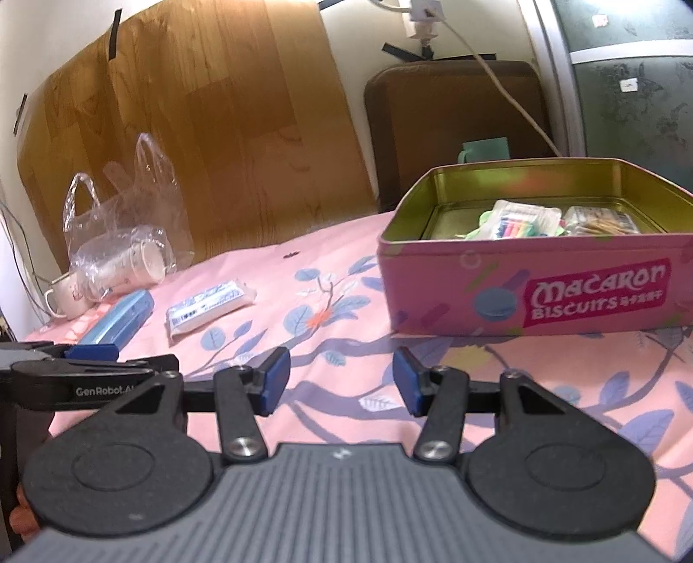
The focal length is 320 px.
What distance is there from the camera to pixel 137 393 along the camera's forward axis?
0.07 m

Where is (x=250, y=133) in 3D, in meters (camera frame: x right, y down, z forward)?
(-0.154, -0.250, 0.508)

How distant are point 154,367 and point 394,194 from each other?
0.49 meters

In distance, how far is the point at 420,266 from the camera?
0.660 ft

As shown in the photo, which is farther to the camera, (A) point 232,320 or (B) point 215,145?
(B) point 215,145

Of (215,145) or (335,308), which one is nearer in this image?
(335,308)

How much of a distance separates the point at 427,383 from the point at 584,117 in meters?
0.64

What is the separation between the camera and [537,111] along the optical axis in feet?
1.60

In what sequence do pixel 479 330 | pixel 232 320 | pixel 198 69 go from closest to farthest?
1. pixel 479 330
2. pixel 232 320
3. pixel 198 69

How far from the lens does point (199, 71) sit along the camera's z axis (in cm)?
45.0

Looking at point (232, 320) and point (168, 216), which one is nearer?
point (232, 320)

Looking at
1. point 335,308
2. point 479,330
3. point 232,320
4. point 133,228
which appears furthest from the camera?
point 133,228

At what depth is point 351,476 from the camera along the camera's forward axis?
0.05m

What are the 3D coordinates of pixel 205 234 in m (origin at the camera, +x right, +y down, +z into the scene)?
(-0.260, -0.083, 0.584)

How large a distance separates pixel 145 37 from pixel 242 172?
36.7cm

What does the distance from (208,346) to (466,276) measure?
9.13 inches

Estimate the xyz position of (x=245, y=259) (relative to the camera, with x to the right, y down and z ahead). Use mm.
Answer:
(-150, -29, 504)

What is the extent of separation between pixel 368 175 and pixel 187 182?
13.28 inches

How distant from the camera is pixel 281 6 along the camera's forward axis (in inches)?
16.24

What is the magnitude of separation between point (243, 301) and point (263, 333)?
7.3cm

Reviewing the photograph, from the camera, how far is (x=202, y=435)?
7.07 inches

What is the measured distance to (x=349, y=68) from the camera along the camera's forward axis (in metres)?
0.47

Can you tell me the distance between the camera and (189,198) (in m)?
0.55
